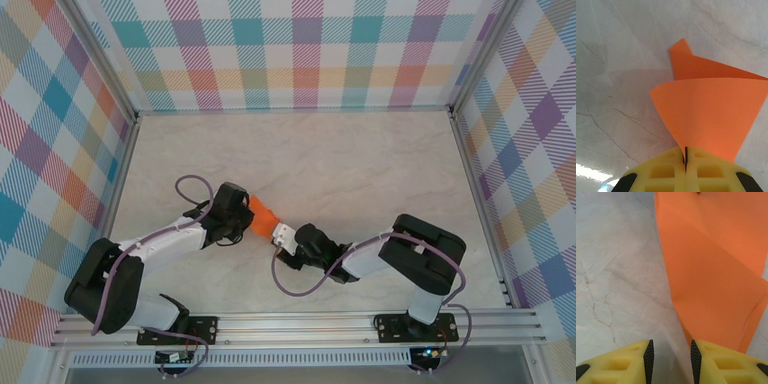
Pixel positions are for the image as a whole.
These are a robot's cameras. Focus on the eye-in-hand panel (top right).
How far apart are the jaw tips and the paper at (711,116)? 64 millimeters
